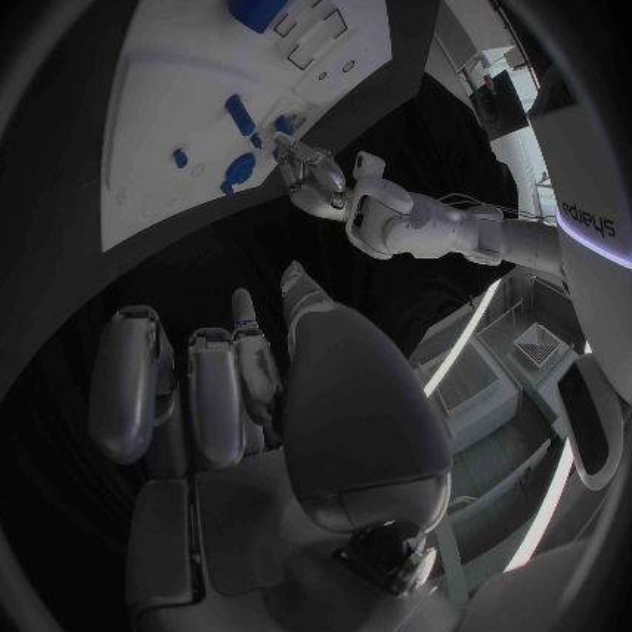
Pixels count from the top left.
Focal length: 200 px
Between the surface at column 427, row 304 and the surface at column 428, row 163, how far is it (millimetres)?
About 734 mm
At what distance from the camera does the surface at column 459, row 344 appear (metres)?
About 1.58 m
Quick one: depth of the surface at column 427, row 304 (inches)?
About 48 in
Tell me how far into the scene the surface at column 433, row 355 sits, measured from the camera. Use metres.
About 2.40 m
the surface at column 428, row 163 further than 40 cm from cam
Yes
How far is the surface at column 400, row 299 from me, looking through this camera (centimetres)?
About 118 cm
